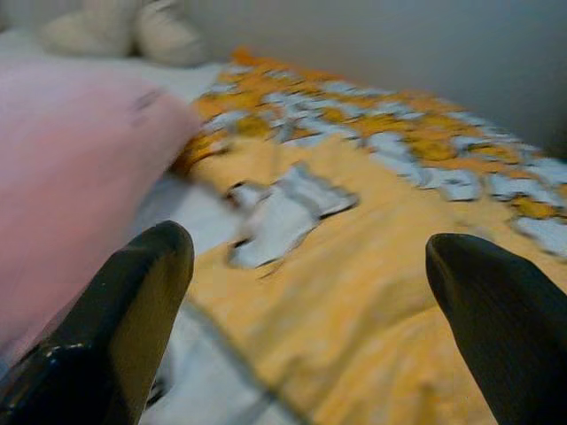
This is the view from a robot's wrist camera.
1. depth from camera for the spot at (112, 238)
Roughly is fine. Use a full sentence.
Measured from the camera, the spot at (112, 238) is 289 millimeters away.
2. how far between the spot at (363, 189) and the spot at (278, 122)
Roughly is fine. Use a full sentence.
Taking depth into account, the spot at (363, 189) and the spot at (278, 122) are 401 millimeters apart.
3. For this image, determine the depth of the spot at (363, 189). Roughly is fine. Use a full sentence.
Looking through the camera, the spot at (363, 189) is about 391 millimeters away.
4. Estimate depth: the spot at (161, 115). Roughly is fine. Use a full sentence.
The depth at the spot at (161, 115) is 426 millimeters.
